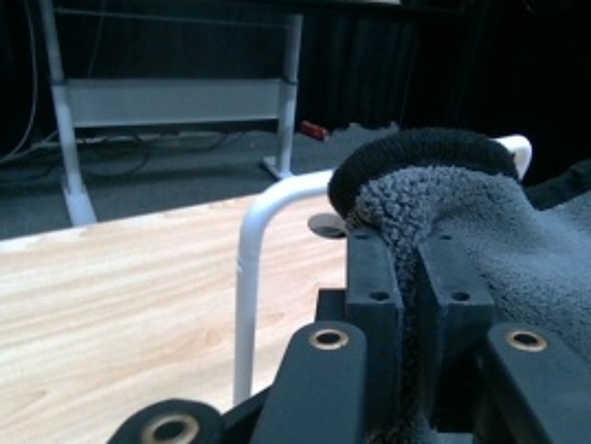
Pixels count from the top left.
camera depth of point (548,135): 1268 mm
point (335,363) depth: 63 mm
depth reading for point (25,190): 1668 mm
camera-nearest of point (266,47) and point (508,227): point (508,227)
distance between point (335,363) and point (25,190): 1835 mm
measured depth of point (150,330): 354 mm
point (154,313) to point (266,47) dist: 1880 mm
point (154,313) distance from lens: 369 mm
